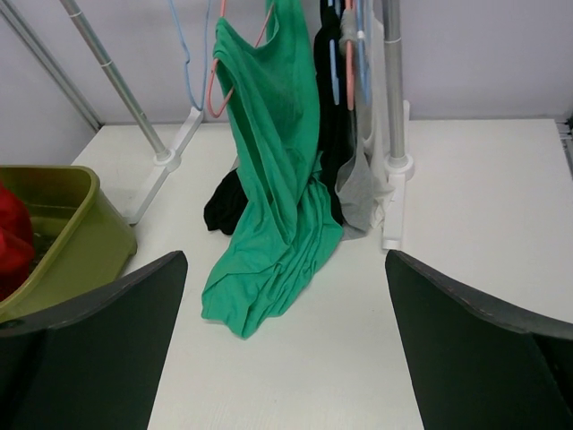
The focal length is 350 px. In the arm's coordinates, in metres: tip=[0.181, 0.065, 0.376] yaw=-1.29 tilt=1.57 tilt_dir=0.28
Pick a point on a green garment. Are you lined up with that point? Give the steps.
Green garment: pixel (287, 235)
Spot straight below the gripper: (350, 419)
Error right in the image ≈ -0.062 m
Error up in the image ≈ 0.240 m
Image right, in the arm's axes = (cos(yaw), sin(yaw)) = (cos(-1.29), sin(-1.29)) = (0.277, -0.961)
Image up, in the arm's axes = (-sin(yaw), cos(yaw)) = (0.961, 0.277)
Move = error right × image right + error up × image up = -0.062 × (0.277, -0.961) + 0.240 × (0.961, 0.277) = (0.213, 0.126) m
Target = tip + move = (0.181, 0.065) + (0.213, 0.126) = (0.394, 0.191) m
Length of the move = √(0.213² + 0.126²) = 0.247 m
Lined up (within 0.02 m)? 0.247 ≥ 0.02, so no
